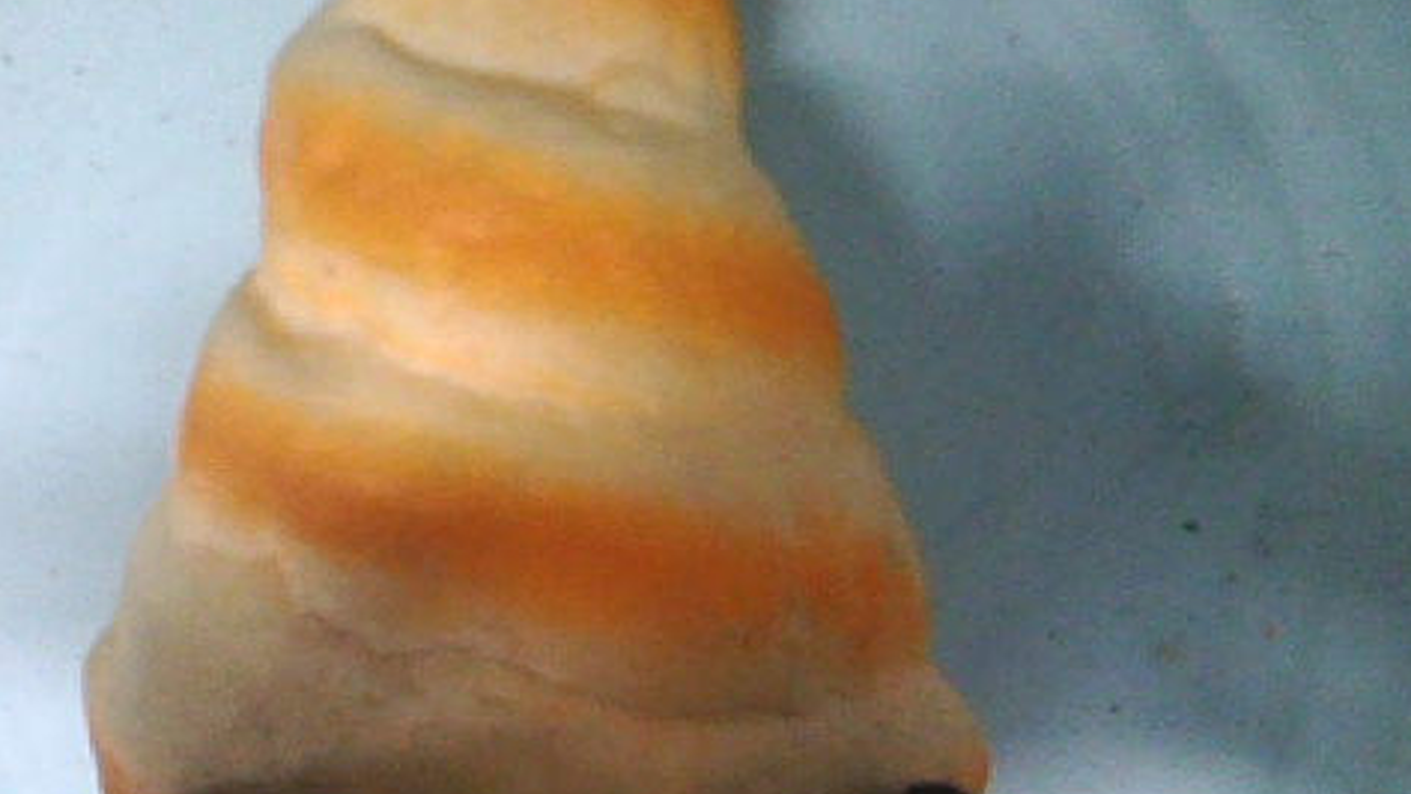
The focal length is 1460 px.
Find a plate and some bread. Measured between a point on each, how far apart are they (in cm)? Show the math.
Plate: at (1123, 117), depth ~ 15.4 cm
Bread: at (514, 652), depth ~ 10.7 cm
Offset across the image ~ 8.1 cm
Depth offset = 15.4 - 10.7 = 4.7 cm
Total distance = sqrt(offset across the image**2 + depth offset**2) = sqrt(8.1**2 + 4.7**2) = 9.4 cm
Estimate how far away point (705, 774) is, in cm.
10.8
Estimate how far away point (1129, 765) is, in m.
0.173
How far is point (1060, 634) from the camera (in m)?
0.171
